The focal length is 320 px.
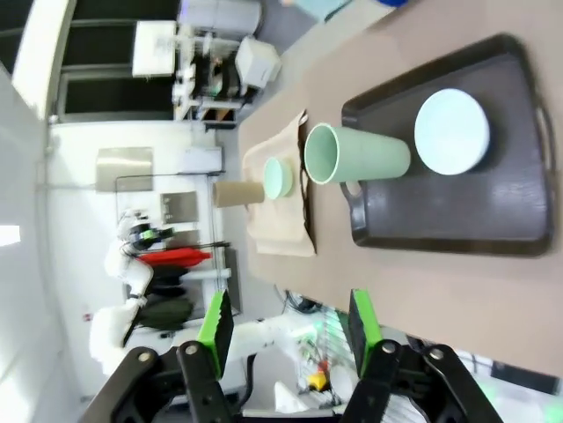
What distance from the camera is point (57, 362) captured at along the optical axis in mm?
2982

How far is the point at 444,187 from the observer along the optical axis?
1.448 ft

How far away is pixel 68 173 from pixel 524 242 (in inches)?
193.69

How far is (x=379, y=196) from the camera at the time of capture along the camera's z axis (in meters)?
0.569

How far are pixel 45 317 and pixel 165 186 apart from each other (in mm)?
2513

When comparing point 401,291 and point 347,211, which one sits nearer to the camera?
point 401,291

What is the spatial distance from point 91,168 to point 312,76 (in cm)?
431.7

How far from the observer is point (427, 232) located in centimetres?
47.8

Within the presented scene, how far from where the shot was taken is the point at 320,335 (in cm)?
104.8

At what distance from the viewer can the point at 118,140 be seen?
4132 millimetres

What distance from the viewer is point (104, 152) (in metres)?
4.039

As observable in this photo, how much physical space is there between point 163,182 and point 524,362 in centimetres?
466.1

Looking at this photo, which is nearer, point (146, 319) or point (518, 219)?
point (518, 219)

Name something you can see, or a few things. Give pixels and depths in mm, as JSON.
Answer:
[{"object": "black tray", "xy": [475, 212], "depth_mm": 396}, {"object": "sage cup", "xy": [366, 158], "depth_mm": 437}]

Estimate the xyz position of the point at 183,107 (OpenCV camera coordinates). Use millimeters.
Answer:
(-1128, -1215, 3263)

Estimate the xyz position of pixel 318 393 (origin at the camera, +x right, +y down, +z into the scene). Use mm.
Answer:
(112, 605, 990)

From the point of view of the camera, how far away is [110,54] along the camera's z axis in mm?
3803

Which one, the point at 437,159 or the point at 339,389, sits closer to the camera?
the point at 437,159
